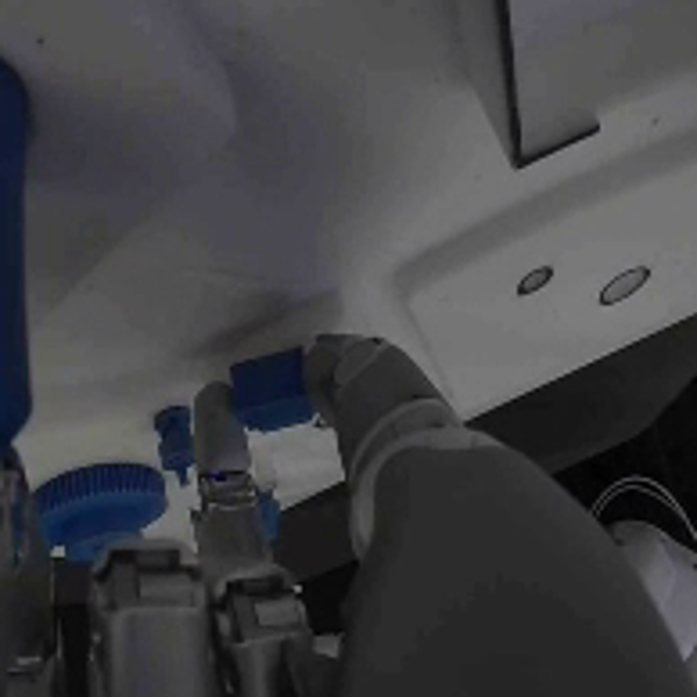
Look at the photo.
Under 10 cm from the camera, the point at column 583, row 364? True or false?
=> False
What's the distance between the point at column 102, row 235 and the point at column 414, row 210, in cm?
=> 7.7 cm
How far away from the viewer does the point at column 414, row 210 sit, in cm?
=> 12.6 cm
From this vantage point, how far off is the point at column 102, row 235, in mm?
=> 78 mm
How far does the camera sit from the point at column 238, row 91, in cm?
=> 8.4 cm
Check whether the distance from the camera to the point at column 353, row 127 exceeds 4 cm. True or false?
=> True
